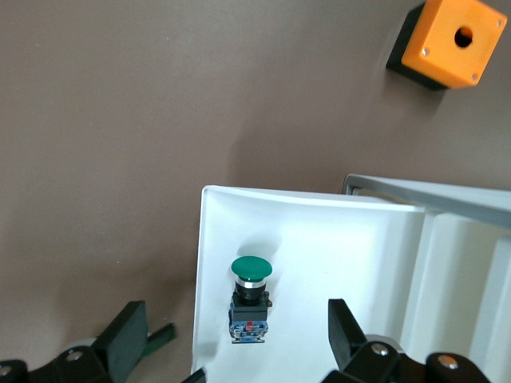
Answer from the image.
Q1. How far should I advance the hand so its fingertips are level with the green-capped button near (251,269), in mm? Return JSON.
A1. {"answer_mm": 121}

